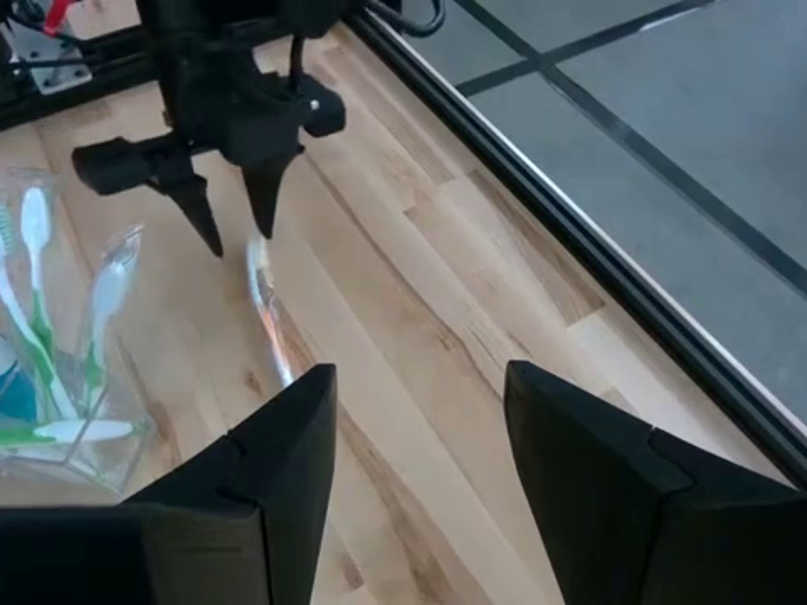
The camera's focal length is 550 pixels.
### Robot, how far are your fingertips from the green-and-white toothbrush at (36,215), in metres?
0.262 m

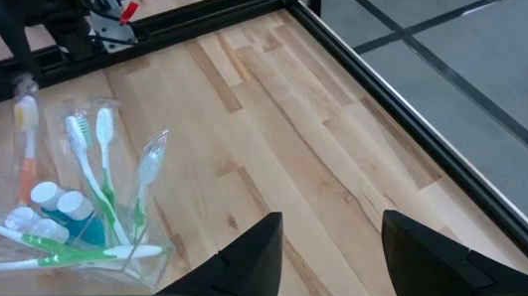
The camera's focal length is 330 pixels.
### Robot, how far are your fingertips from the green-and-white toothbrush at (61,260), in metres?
0.280 m

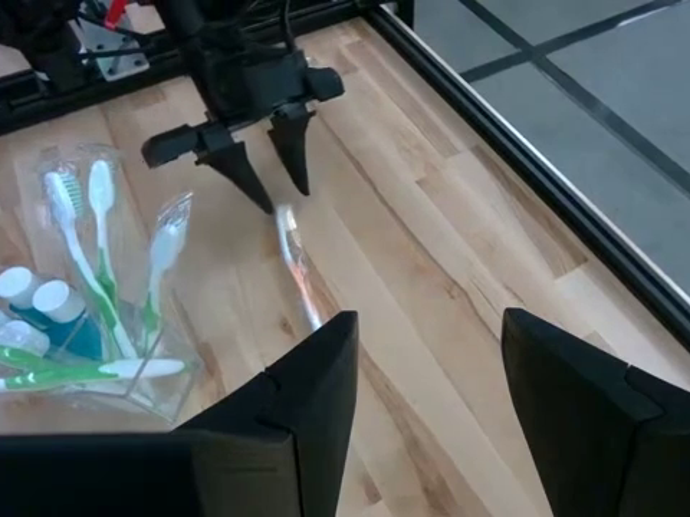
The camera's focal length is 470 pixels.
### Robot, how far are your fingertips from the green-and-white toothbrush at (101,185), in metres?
0.261 m

